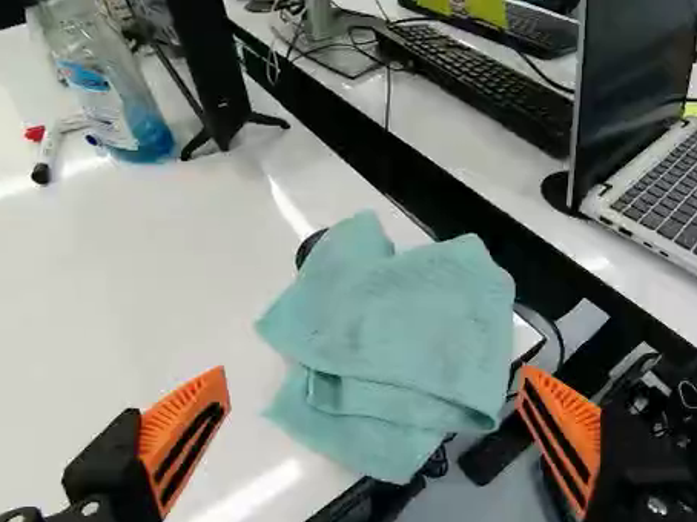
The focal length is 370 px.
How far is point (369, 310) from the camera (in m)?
0.28
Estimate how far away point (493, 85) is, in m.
0.55
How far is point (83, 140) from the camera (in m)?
0.52
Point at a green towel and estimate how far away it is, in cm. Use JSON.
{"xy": [396, 340], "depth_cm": 26.7}
